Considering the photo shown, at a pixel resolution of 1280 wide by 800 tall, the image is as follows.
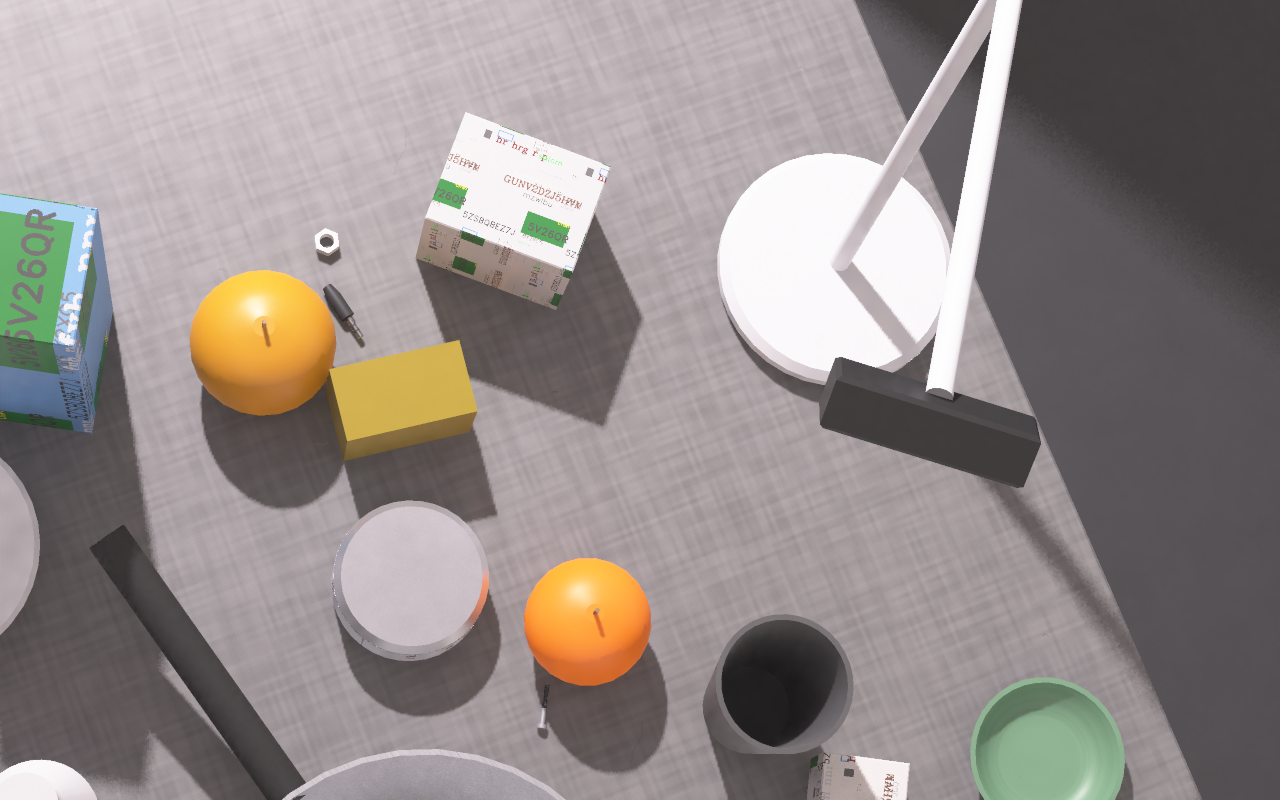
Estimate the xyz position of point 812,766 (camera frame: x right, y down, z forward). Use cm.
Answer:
(9.6, 20.4, 155.4)

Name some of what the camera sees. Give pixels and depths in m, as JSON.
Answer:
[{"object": "nut", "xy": [326, 234], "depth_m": 1.585}, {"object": "cup", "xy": [778, 687], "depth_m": 1.565}]

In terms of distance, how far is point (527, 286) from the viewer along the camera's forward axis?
5.163 ft

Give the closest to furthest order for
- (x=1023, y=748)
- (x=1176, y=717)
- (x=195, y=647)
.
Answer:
1. (x=195, y=647)
2. (x=1023, y=748)
3. (x=1176, y=717)

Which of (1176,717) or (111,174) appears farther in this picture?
(1176,717)

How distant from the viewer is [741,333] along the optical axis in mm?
1604

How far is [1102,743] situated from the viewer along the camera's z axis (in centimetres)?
157.8

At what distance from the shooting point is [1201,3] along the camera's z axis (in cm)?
259.6

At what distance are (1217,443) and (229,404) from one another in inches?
48.37

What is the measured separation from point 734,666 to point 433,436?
8.33 inches

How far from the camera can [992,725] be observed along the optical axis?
157.2 centimetres

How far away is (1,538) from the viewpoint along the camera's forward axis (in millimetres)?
1517

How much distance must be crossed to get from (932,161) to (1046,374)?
0.717 ft

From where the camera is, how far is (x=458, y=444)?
1.574m

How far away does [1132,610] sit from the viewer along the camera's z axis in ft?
8.051

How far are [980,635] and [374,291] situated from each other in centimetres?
39.7

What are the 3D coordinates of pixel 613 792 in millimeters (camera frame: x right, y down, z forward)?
(-15, 217, 1543)

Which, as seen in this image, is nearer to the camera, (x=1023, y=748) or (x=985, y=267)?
(x=1023, y=748)
